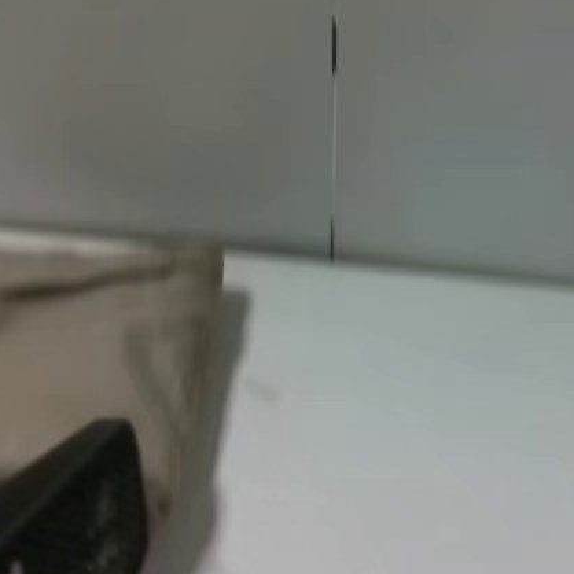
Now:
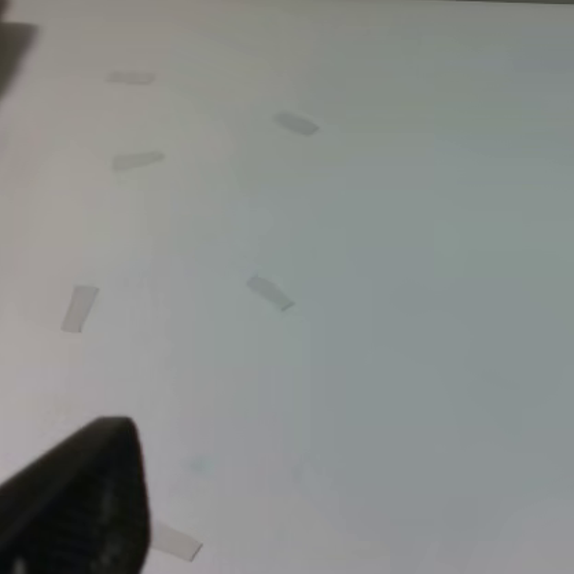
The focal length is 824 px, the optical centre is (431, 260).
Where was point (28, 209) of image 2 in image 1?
out of view
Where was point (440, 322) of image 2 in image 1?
out of view
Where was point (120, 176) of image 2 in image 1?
hidden
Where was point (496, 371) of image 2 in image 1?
out of view
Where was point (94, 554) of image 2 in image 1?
on the gripper
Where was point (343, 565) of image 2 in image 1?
out of view
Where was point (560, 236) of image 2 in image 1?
[494, 551]
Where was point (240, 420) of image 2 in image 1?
out of view
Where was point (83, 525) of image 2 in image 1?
on the gripper
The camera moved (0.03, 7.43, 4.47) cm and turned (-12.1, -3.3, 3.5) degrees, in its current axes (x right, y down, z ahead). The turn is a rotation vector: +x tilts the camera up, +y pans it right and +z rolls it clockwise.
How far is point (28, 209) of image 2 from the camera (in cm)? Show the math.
Same point in image 1: out of view, so can't triangulate
Estimated depth ≈ 45.3 cm
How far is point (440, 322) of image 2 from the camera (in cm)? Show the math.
Same point in image 1: out of view, so can't triangulate
Estimated depth ≈ 41.1 cm
